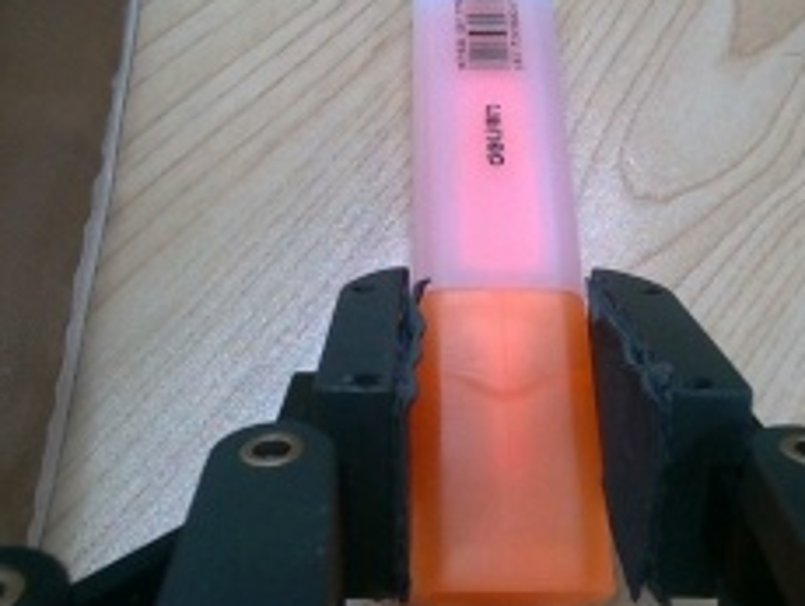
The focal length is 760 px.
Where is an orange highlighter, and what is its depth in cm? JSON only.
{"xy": [509, 534], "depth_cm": 8.4}
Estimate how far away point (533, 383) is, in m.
0.09
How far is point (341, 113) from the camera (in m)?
0.14
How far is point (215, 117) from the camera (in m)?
0.14
